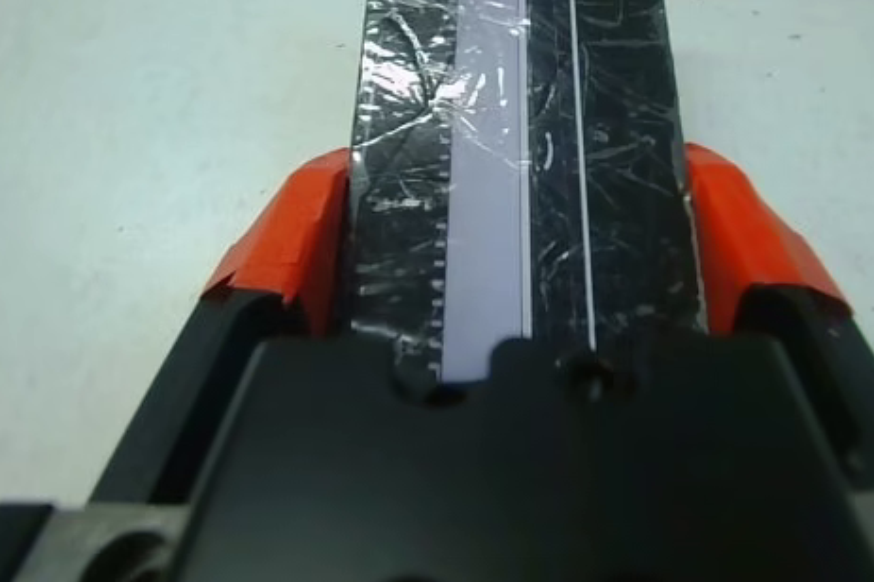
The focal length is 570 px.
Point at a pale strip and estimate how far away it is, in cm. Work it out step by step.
Position in the image: (493, 133)
Edge pixels: (452, 161), (529, 161)
Size in the image = 529 - 452 = 77 px
True size ~ 1.5 cm
Depth = focal length * true size / size in the image = 570 * 1.5 / 77 = 11.1 cm
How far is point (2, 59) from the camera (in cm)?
14.4
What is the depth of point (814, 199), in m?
0.145
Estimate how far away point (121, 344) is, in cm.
10.8
